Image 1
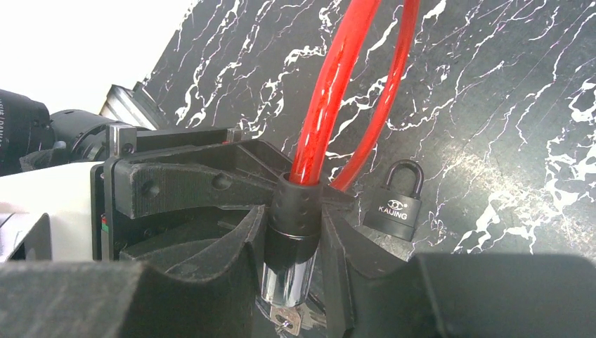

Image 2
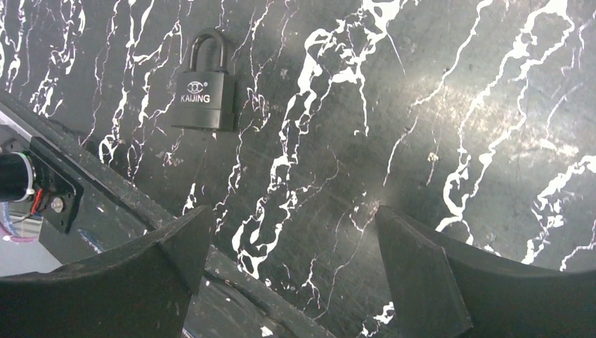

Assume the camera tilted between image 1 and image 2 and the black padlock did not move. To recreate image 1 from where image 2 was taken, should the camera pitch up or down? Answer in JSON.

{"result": "up"}

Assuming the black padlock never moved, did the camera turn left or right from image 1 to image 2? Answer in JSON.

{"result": "right"}

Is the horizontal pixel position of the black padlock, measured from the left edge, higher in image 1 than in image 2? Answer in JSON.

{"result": "yes"}

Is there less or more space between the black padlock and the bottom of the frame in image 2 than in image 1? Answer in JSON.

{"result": "more"}

